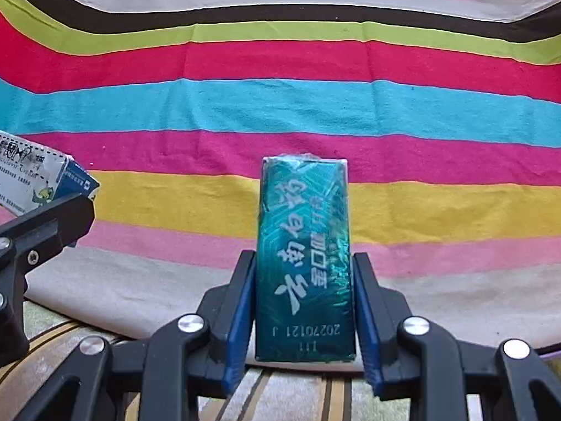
Of the left or right border of the picture, which does the bright striped cloth at (494,79) sit away from? Answer: left
Relative to the bright striped cloth at (494,79), is the camera's pointing error a rightward one? Answer: no
